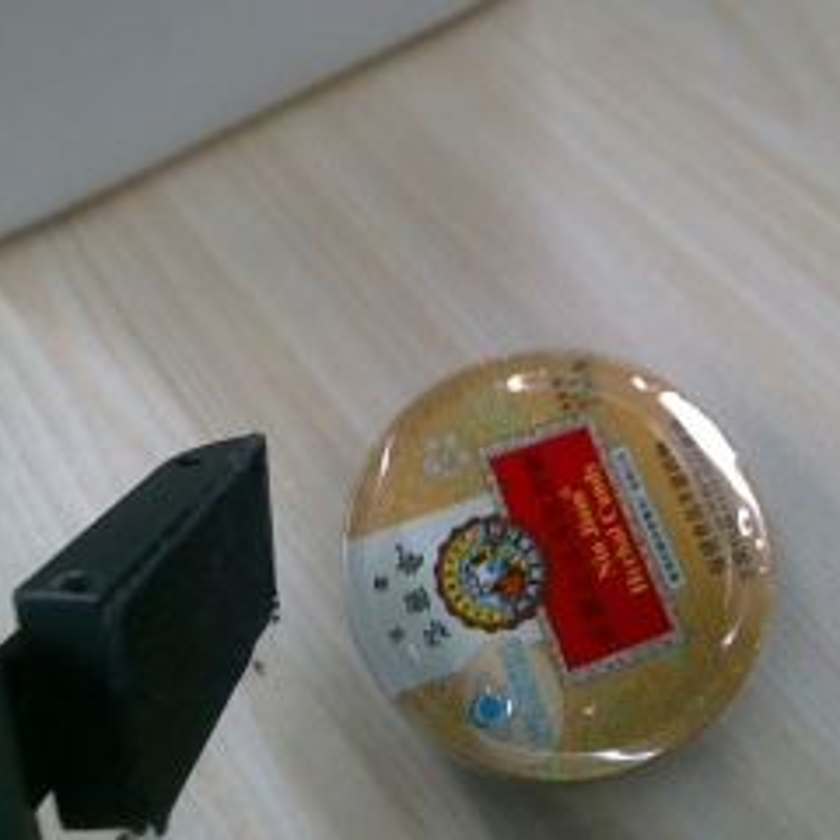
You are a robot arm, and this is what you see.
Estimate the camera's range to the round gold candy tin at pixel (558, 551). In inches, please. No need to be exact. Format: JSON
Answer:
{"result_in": 5}
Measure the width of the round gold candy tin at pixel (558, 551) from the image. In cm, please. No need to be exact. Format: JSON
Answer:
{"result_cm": 7}
